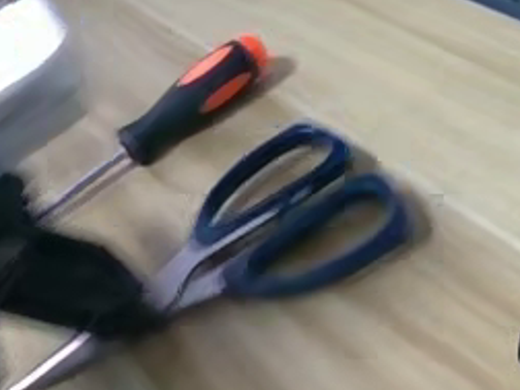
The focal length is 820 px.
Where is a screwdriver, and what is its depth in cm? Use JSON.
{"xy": [232, 67], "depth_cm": 40.2}
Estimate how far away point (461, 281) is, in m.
0.30
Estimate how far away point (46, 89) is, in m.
0.25
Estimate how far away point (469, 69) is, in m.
0.37
